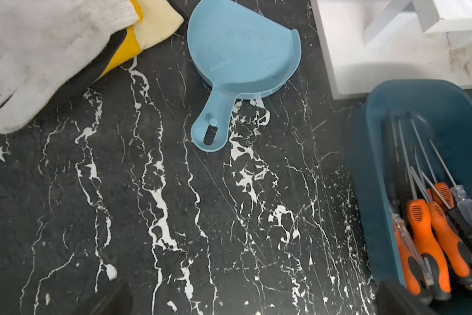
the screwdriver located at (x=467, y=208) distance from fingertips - 0.332 m.
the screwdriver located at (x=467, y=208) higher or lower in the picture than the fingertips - Higher.
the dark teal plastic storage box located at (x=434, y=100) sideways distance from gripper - 0.231 m right.
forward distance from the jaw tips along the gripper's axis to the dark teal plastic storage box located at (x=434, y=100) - 0.263 m.
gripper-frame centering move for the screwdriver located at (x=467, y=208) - 0.253 m right; 0.113 m down.
